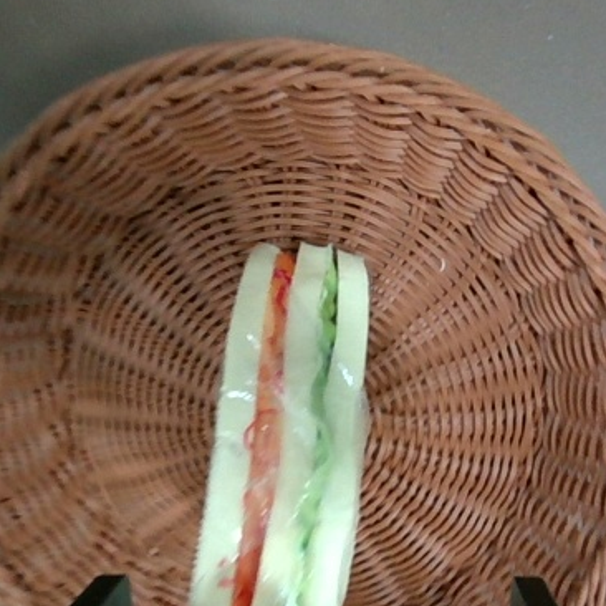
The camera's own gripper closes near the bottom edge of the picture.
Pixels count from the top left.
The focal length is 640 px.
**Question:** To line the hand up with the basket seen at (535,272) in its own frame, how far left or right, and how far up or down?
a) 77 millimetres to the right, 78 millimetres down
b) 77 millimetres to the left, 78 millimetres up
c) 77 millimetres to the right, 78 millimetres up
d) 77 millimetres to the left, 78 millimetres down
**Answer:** c

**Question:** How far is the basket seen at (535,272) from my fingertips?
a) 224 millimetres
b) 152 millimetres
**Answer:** b

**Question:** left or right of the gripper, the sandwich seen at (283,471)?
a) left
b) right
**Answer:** a

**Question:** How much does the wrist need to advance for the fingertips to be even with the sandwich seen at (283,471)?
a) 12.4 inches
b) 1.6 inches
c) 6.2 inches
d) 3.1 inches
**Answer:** d

